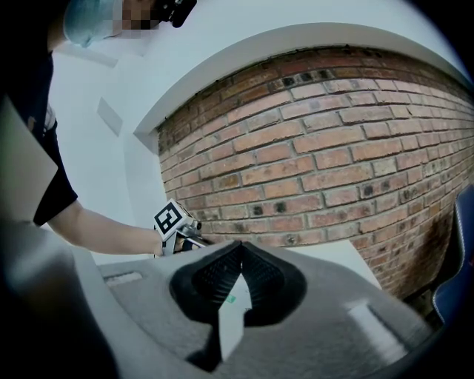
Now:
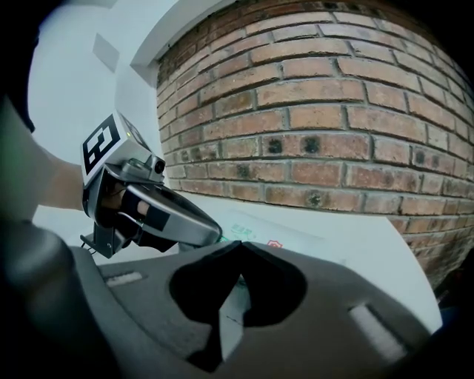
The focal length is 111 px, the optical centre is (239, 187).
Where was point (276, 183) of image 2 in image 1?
[263, 233]
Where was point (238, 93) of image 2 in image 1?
[229, 175]
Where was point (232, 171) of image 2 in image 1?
[231, 227]
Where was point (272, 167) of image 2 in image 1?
[258, 223]
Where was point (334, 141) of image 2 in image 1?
[295, 203]
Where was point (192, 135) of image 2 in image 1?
[197, 202]
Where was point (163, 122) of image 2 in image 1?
[169, 187]
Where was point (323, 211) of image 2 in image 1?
[298, 246]
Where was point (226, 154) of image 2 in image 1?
[225, 216]
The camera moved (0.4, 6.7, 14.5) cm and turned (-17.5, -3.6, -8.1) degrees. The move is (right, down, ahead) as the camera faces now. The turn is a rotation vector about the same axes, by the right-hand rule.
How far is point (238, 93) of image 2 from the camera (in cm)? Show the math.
Match in image 1: (229, 175)
Lens distortion: too large to triangulate
Depth by eye ≈ 23.3 cm
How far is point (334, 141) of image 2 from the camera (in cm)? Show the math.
Match in image 1: (295, 203)
Lens distortion: too large to triangulate
Depth by eye ≈ 17.6 cm
